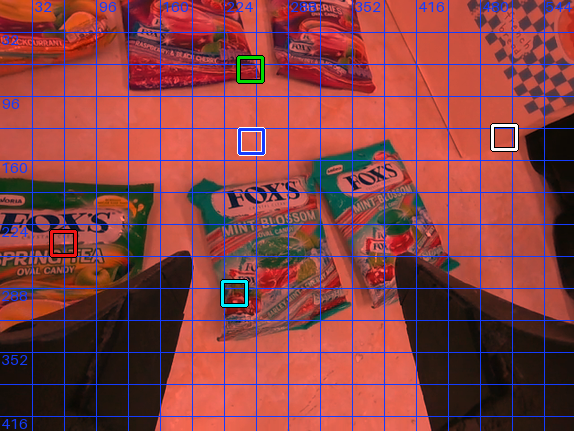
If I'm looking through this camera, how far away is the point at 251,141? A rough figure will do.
15 inches.
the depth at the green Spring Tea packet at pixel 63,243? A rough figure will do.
10 inches.
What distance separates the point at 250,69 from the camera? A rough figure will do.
15 inches.
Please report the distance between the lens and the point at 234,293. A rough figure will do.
12 inches.
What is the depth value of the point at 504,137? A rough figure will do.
17 inches.
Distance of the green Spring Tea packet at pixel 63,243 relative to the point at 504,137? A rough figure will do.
19 inches.
